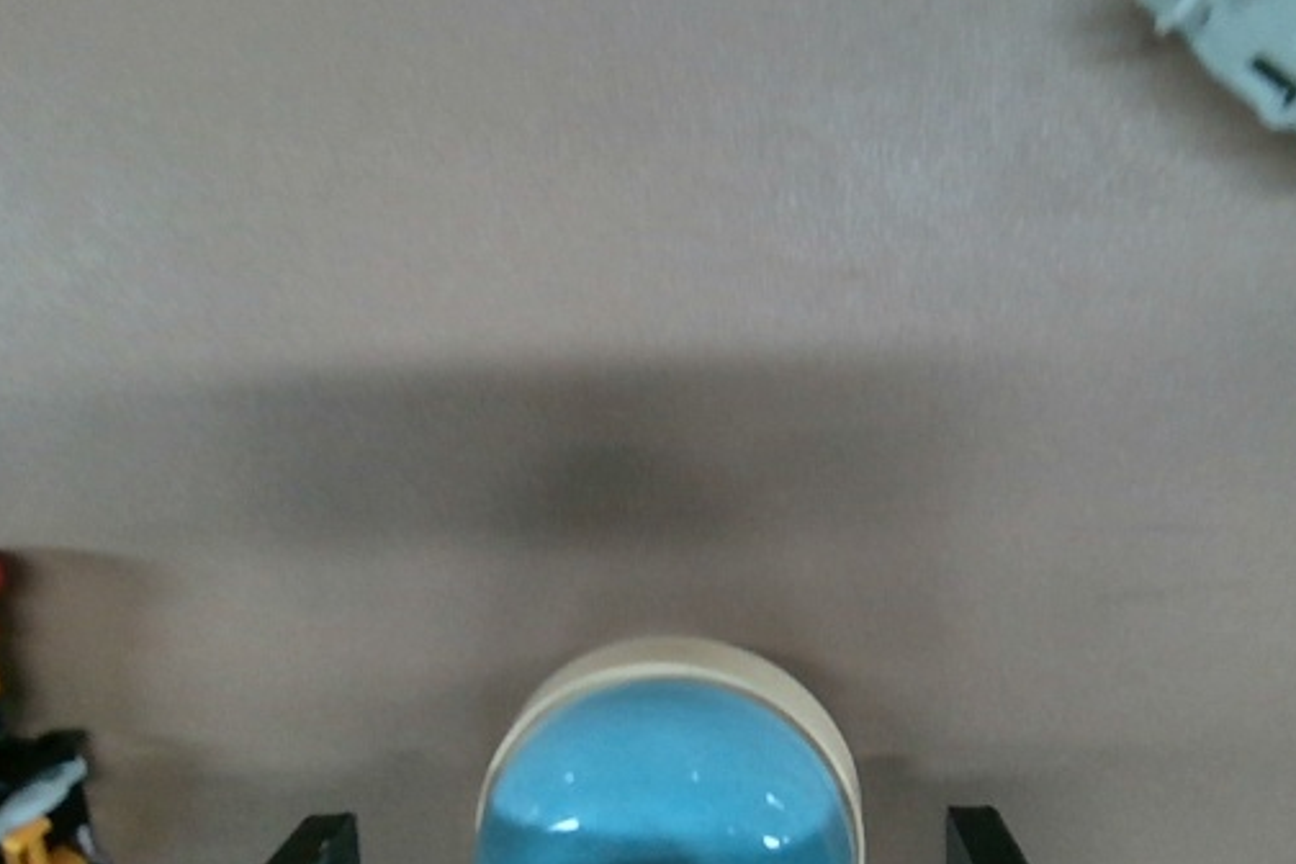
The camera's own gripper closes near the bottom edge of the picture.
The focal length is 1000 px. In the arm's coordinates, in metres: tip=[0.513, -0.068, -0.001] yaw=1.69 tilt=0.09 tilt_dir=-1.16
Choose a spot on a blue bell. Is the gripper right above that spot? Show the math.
Blue bell: pixel (669, 849)
Spot straight below the gripper: (652, 829)
Error right in the image ≈ 0.005 m
Error up in the image ≈ 0.010 m (measured parallel to the ground, though from here the point appears below the landing spot)
Image right, in the arm's axes = (cos(yaw), sin(yaw)) = (cos(1.69), sin(1.69)) = (-0.119, 0.993)
Image up, in the arm's axes = (-sin(yaw), cos(yaw)) = (-0.993, -0.119)
Move = error right × image right + error up × image up = 0.005 × (-0.119, 0.993) + 0.010 × (-0.993, -0.119) = (-0.011, 0.004) m
Goal = tip + move = (0.513, -0.068) + (-0.011, 0.004) = (0.502, -0.064) m
Length of the move = √((-0.011)² + 0.004²) = 0.012 m
Lined up (within 0.02 m)? 0.012 < 0.02, so yes
